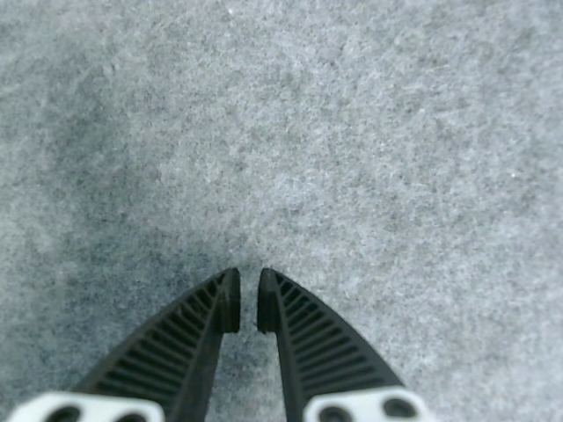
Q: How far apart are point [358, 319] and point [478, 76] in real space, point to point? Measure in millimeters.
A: 101 mm
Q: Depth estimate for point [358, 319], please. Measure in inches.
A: 5.8 in
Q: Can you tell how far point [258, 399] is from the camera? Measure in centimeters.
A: 15.0 cm
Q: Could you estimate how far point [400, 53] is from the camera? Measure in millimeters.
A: 154 mm
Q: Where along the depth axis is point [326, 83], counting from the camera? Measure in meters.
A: 0.156 m
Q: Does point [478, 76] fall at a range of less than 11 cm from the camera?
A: nope
